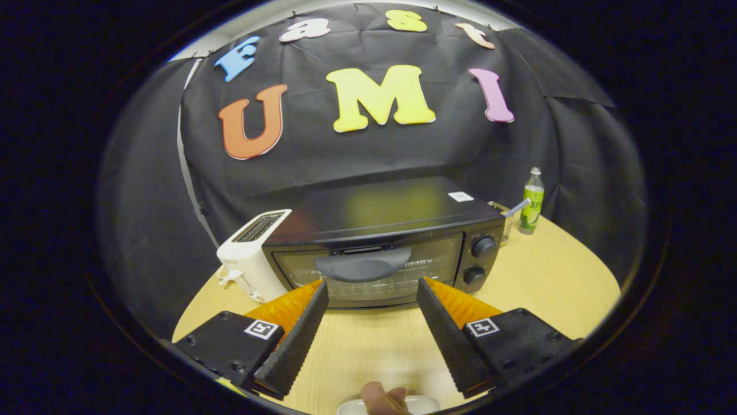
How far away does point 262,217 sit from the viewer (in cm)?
42.3

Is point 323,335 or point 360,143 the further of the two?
point 360,143

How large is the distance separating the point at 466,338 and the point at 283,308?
0.106 meters

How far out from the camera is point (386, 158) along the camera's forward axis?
1.882ft

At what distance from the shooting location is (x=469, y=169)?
58.9cm

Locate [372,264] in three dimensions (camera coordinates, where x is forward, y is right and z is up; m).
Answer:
(0.186, -0.001, -0.057)

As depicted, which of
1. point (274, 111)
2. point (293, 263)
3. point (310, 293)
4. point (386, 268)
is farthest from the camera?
point (274, 111)

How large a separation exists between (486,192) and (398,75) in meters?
0.605

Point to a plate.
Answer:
[424, 404]

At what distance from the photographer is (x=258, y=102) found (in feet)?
1.608

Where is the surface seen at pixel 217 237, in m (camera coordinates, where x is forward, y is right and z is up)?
(0.646, -0.712, -0.119)

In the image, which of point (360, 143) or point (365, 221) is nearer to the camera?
point (365, 221)

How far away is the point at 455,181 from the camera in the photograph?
0.602 meters

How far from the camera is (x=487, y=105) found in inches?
19.62

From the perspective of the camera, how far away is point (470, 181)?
23.78 inches

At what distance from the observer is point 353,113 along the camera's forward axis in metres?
0.535

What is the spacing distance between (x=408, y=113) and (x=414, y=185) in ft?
1.208

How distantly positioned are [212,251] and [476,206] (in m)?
0.967
